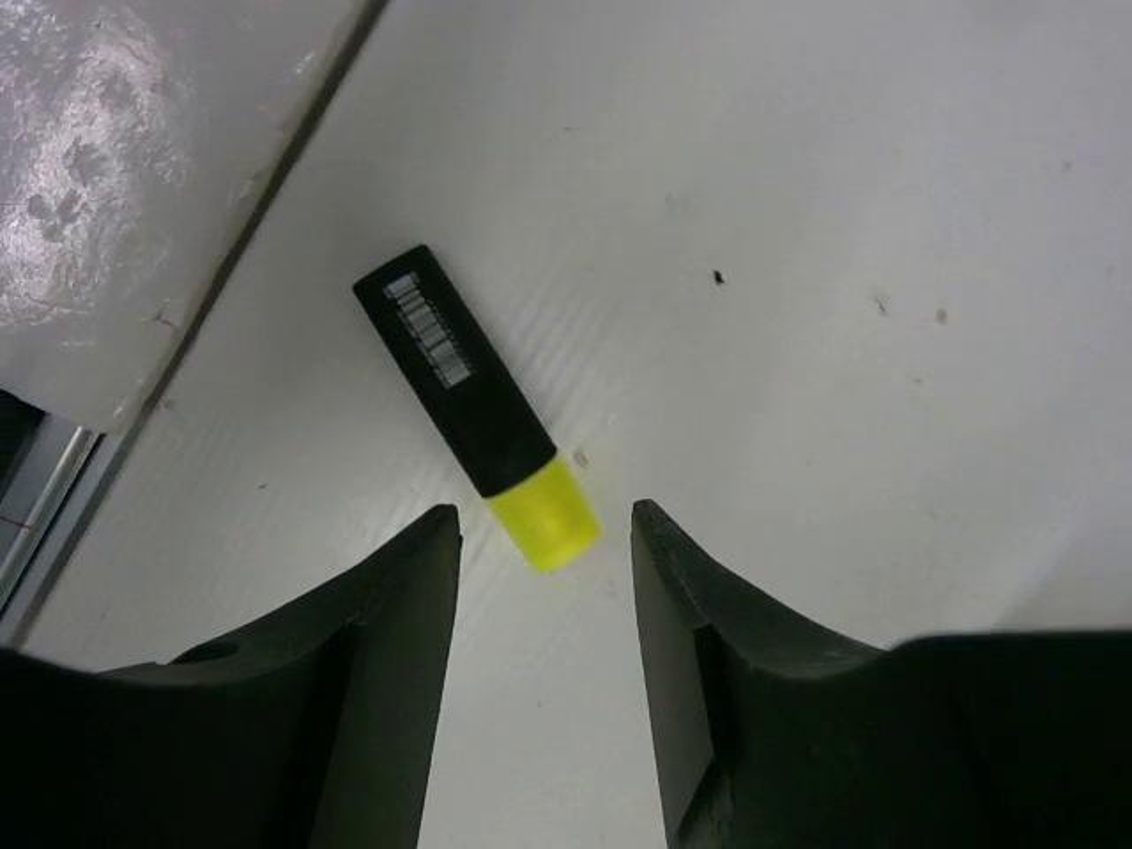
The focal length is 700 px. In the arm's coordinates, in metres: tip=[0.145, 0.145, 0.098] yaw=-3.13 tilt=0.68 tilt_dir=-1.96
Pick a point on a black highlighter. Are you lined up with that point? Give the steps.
Black highlighter: pixel (451, 381)
Going straight down, the gripper lands at: (491, 447)
Error right in the image ~ -0.010 m
Error up in the image ~ 0.020 m
Image right, in the arm's axes = (cos(yaw), sin(yaw)) = (cos(-3.13), sin(-3.13)) = (-1.000, -0.012)
Image up, in the arm's axes = (-sin(yaw), cos(yaw)) = (0.012, -1.000)
Move = error right * image right + error up * image up = -0.010 * (-1.000, -0.012) + 0.020 * (0.012, -1.000) = (0.010, -0.020) m
New position = tip + move = (0.145, 0.145) + (0.010, -0.020) = (0.155, 0.125) m
Length of the move = sqrt(0.010**2 + (-0.020)**2) = 0.022 m
Lined up (within 0.02 m)? 0.022 >= 0.02, so no
